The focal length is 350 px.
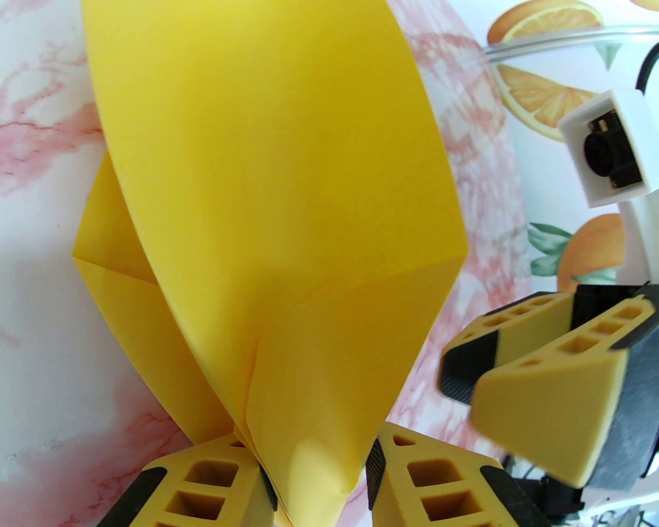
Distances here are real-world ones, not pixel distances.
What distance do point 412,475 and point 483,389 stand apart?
26 mm

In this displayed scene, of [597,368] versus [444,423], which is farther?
[444,423]

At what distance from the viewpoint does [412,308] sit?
7.5 cm

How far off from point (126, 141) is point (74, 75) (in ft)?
0.12

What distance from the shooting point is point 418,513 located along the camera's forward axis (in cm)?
5.0

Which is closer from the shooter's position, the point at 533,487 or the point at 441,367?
the point at 441,367

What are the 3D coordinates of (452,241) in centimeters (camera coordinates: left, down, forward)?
(-3.0, -0.5, 7.5)

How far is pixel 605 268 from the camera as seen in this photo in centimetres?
48.7

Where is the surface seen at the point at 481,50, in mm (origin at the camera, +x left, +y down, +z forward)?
(-312, -414, 512)

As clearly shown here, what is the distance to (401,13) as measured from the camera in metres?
0.22

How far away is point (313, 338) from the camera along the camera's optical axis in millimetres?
77

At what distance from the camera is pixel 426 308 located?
2.97 inches

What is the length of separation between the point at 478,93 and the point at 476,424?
433mm

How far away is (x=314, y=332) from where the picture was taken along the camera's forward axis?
0.251 ft

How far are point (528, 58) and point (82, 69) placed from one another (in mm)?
780

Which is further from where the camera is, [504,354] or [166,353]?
[504,354]

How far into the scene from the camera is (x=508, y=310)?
12.0 cm
